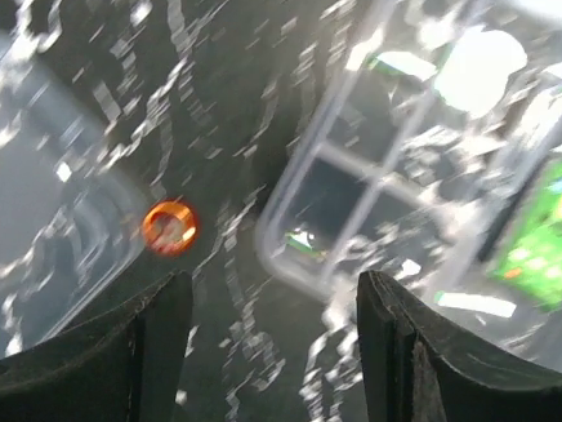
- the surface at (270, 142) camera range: 24 centimeters
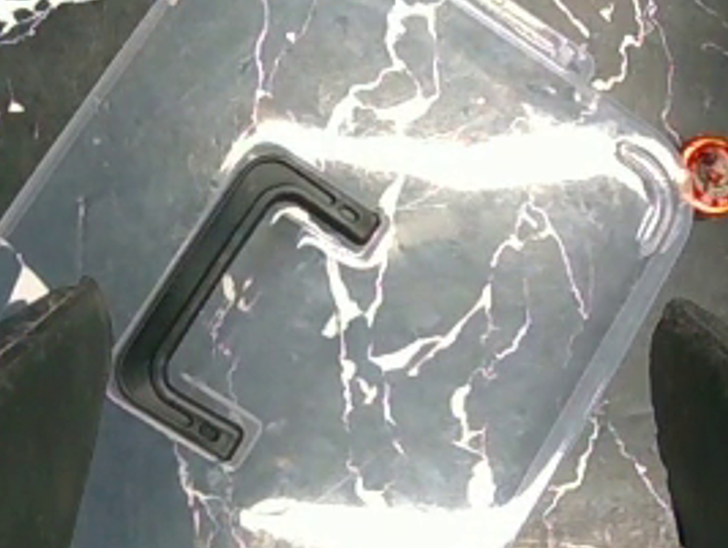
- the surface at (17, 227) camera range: 31 centimeters
